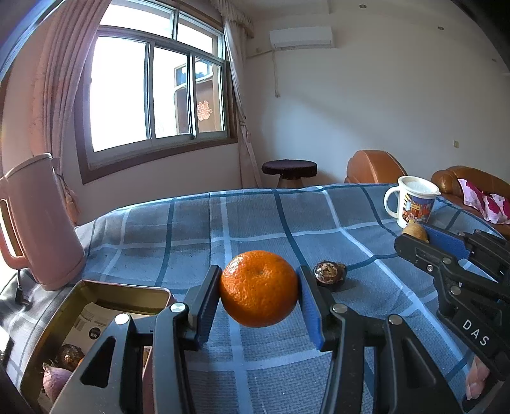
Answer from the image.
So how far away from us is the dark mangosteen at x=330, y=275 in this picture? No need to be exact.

8 inches

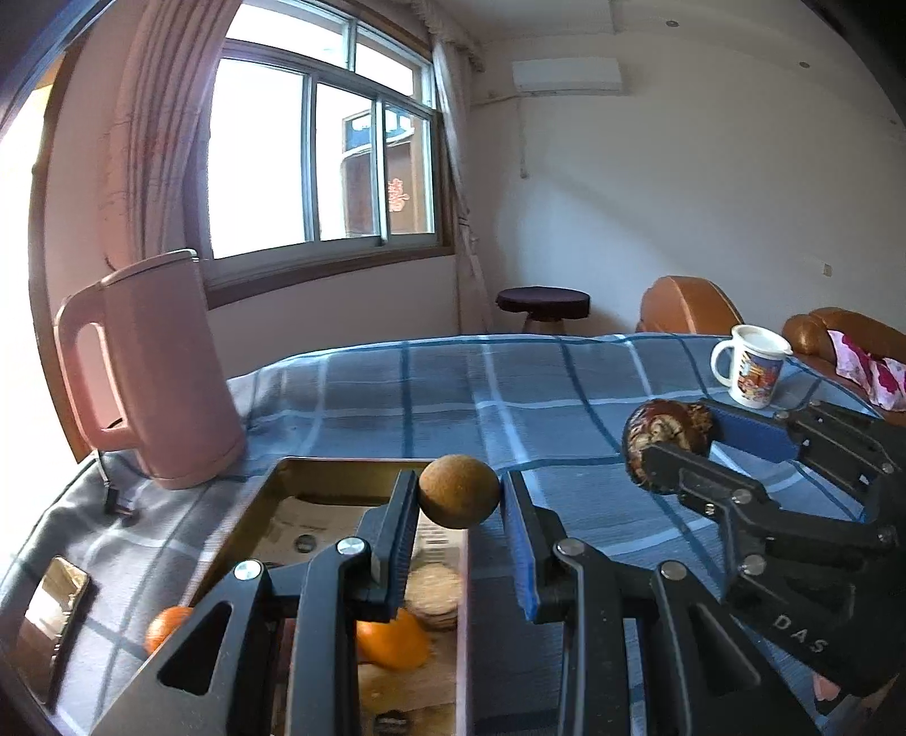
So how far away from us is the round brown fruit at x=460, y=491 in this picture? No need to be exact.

4 inches

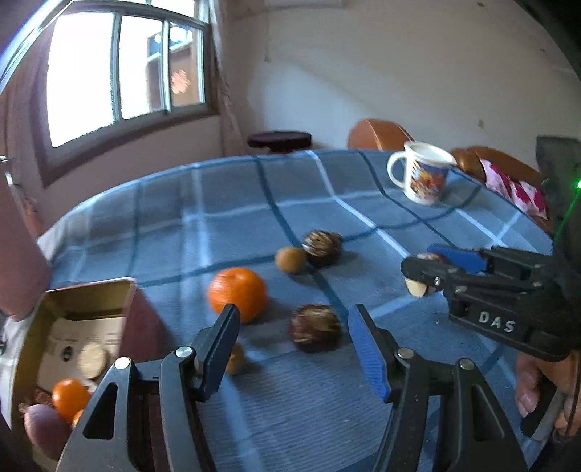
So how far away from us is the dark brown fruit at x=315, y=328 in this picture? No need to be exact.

6 inches

